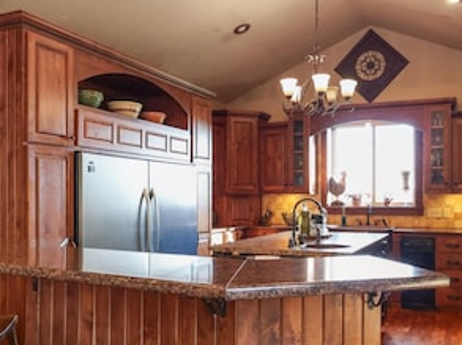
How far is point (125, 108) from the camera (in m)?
3.963
